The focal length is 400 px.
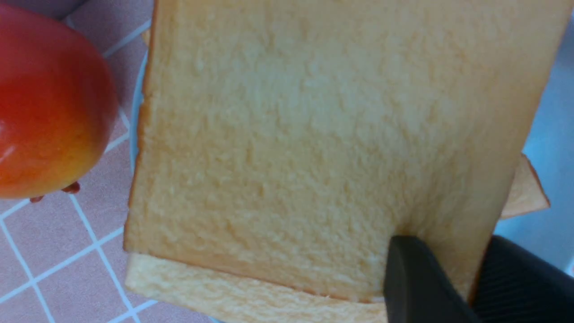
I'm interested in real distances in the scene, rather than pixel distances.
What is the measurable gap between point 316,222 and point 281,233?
0.45 inches

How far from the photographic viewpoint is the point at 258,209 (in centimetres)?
12.3

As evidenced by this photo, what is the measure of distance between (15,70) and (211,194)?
8.1 cm

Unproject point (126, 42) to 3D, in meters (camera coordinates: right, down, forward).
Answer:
(-0.081, -0.062, 0.203)

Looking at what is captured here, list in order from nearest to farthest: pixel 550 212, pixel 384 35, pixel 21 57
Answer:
pixel 384 35, pixel 21 57, pixel 550 212

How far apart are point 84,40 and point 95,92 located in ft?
0.080

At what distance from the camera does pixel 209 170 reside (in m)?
0.120

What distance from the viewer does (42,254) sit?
23.0 cm

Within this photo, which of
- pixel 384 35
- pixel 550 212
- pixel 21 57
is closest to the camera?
pixel 384 35

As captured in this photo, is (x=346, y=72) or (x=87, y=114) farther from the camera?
(x=87, y=114)

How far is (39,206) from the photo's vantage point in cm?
22.9

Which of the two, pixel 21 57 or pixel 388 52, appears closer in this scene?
pixel 388 52

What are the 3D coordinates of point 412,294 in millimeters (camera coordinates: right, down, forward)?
(27, 28, 88)

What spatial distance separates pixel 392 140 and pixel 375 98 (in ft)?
0.043

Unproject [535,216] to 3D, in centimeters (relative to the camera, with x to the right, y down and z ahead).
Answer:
(10.4, 2.1, 17.3)

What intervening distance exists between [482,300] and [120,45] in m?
0.191

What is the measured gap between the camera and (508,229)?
0.176 metres

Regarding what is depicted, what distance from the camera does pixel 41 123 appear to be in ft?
0.469

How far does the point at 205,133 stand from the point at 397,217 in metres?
0.061

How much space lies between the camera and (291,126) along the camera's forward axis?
0.115 metres

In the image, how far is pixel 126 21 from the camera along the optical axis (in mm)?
201

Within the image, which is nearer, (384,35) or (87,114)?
(384,35)

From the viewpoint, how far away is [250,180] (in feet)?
0.395
